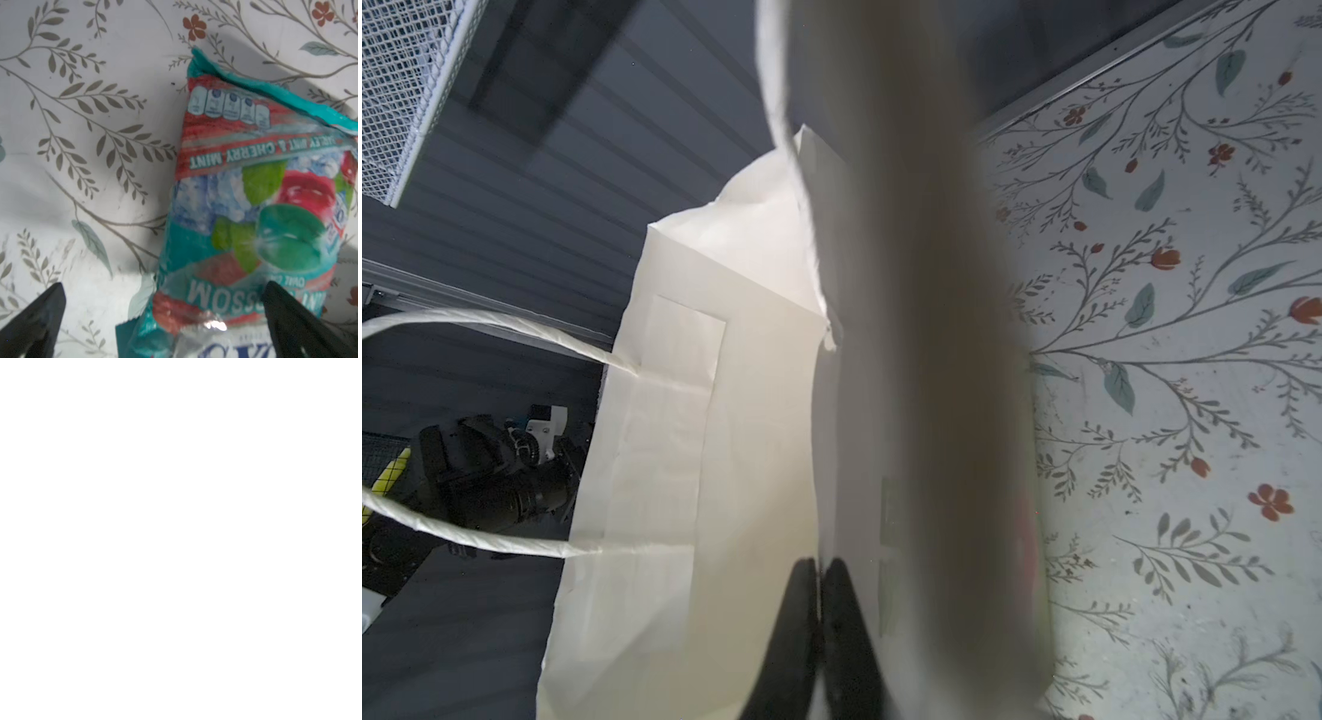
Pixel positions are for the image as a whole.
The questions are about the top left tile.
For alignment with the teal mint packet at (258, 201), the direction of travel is right.
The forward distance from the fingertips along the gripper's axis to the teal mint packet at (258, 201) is 1.4 centimetres.
